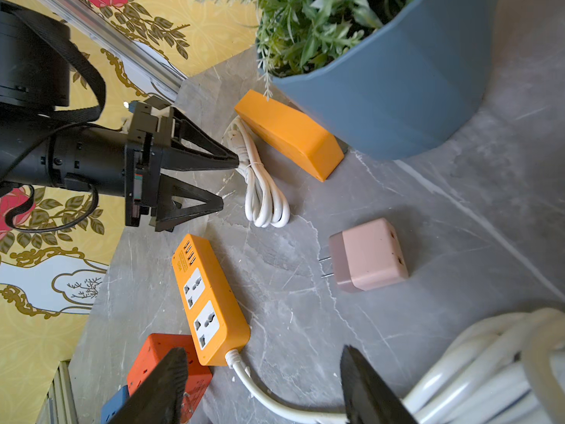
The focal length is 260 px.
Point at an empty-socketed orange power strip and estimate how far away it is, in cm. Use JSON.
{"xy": [220, 330], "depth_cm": 25.2}
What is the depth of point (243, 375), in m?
0.24
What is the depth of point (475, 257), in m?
0.16
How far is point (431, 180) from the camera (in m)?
0.20
